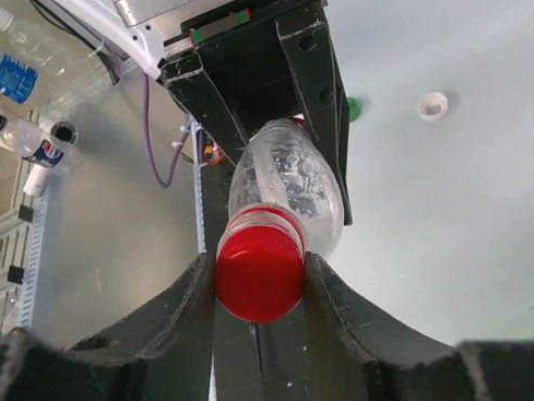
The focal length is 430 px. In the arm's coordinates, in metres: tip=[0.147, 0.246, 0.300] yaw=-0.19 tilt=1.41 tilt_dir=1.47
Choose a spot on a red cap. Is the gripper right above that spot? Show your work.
Red cap: pixel (258, 276)
Going straight down, the gripper lands at: (261, 259)
Offset right in the picture ≈ 0.003 m
Offset up in the picture ≈ -0.010 m
Picture right, in the arm's axes = (cos(yaw), sin(yaw)) = (cos(-0.19), sin(-0.19)) = (0.982, -0.189)
Picture up, in the arm's axes = (-sin(yaw), cos(yaw)) = (0.189, 0.982)
Move = offset right × picture right + offset up × picture up = 0.003 × (0.982, -0.189) + (-0.010) × (0.189, 0.982) = (0.001, -0.010) m
Goal = tip + move = (0.147, 0.246) + (0.001, -0.010) = (0.148, 0.236) m
Distance to move = √(0.001² + (-0.010)²) = 0.010 m
Lined up (within 0.02 m)? 0.010 < 0.02, so yes
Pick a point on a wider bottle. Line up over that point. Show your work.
Wider bottle: pixel (273, 203)
Going straight down, the gripper lands at: (261, 259)
Offset right in the picture ≈ -0.001 m
Offset up in the picture ≈ 0.027 m
Picture right, in the arm's axes = (cos(yaw), sin(yaw)) = (cos(-0.19), sin(-0.19)) = (0.982, -0.189)
Picture up, in the arm's axes = (-sin(yaw), cos(yaw)) = (0.189, 0.982)
Move = offset right × picture right + offset up × picture up = -0.001 × (0.982, -0.189) + 0.027 × (0.189, 0.982) = (0.004, 0.027) m
Goal = tip + move = (0.147, 0.246) + (0.004, 0.027) = (0.151, 0.273) m
Distance to move = √(0.004² + 0.027²) = 0.027 m
Lined up before the move (within 0.02 m)? 0.027 ≥ 0.02, so no
